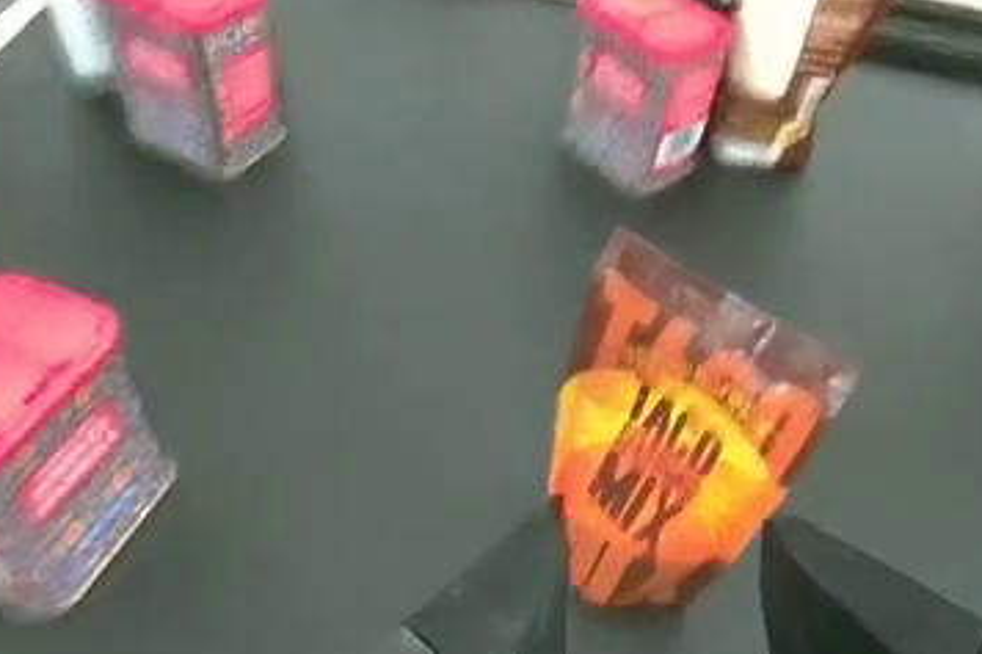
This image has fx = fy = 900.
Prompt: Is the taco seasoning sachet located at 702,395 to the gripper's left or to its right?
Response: For the taco seasoning sachet located at 702,395, it's right.

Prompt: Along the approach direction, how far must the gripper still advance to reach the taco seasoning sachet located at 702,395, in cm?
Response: Approx. 14 centimeters.

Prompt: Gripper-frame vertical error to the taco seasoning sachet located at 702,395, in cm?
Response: The up/down offset of the taco seasoning sachet located at 702,395 from the tool axis, in the tool frame, is 3 centimeters down.

